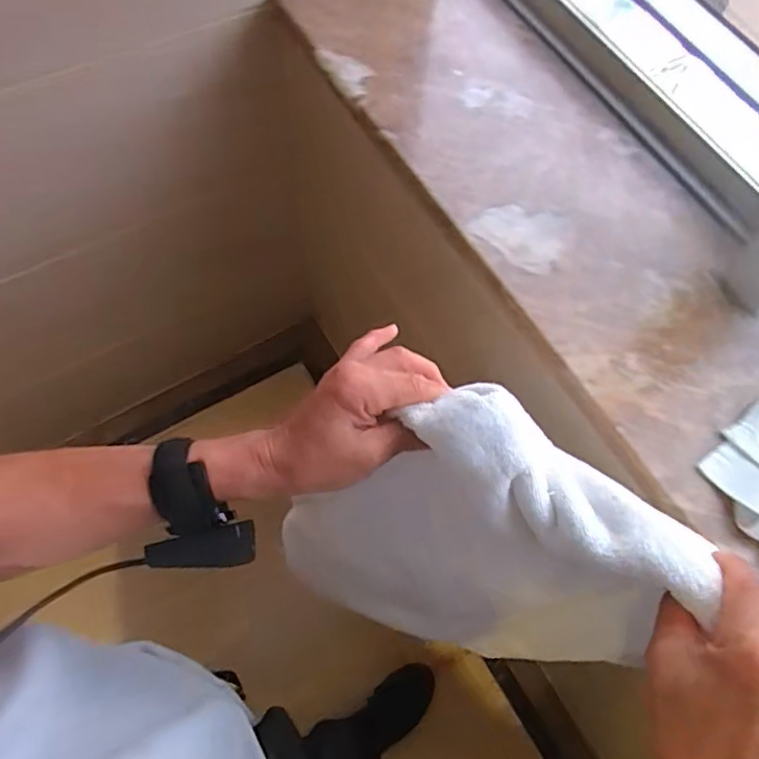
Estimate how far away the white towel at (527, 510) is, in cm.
46.8
